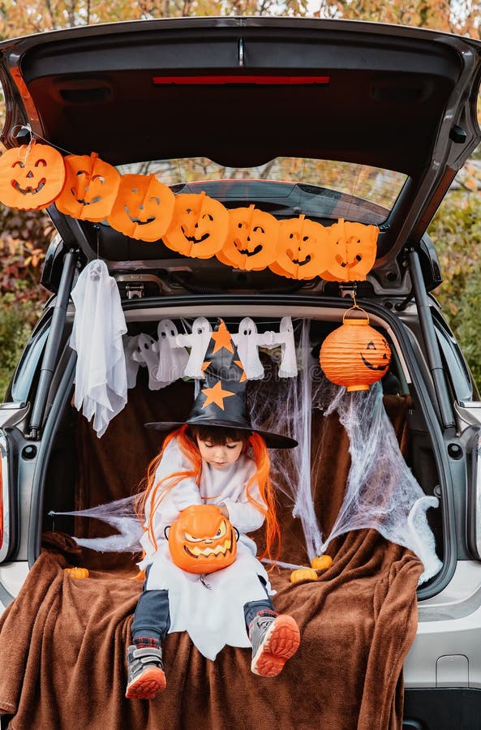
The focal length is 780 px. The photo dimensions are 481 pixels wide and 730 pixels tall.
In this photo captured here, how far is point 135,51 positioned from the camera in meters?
2.28

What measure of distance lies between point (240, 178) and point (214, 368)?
818 mm

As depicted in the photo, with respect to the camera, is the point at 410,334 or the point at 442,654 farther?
the point at 410,334

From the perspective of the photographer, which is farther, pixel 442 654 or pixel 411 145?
pixel 411 145

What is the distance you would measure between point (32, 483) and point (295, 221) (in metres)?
1.44

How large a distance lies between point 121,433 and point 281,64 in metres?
1.99

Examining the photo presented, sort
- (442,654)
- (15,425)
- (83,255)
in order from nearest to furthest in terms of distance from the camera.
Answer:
(442,654)
(15,425)
(83,255)

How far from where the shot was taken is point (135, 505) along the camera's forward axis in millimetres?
3375

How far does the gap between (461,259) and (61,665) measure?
22.4 feet

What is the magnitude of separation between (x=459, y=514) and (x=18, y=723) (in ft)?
4.93

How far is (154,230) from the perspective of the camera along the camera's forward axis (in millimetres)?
2908

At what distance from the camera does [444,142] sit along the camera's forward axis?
267cm

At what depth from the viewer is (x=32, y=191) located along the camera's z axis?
8.55ft

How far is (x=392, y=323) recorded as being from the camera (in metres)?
3.23

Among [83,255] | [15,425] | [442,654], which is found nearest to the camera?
[442,654]

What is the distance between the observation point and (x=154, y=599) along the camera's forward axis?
2.44m

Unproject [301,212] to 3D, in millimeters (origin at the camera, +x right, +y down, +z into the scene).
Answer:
(262, -659, 3367)

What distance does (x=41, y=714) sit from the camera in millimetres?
2258

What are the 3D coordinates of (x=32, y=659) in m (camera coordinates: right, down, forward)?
(-0.61, 0.86, 2.28)

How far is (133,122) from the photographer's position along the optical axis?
2709 mm

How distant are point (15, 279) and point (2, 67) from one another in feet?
21.6

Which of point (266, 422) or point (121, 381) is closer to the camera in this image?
point (121, 381)

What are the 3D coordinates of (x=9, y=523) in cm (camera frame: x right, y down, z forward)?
(-74, 51, 252)
